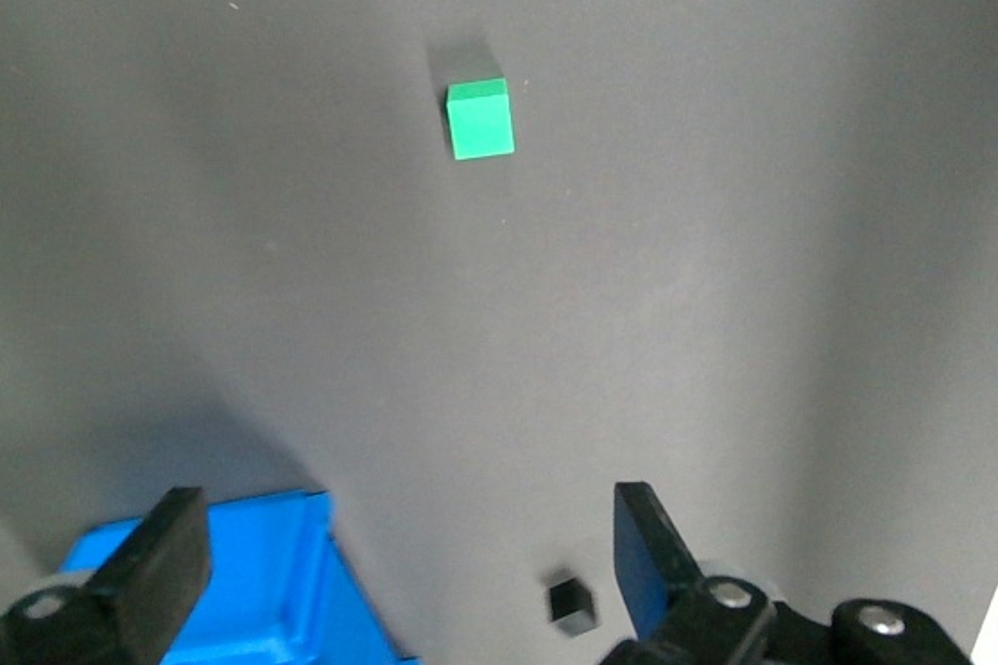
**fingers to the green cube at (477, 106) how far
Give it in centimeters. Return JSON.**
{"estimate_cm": 28.0}

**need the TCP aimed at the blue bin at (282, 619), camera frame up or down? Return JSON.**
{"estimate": "down"}

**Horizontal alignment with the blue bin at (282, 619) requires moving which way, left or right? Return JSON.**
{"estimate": "left"}

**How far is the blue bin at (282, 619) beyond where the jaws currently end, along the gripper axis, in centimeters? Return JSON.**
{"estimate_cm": 31.2}

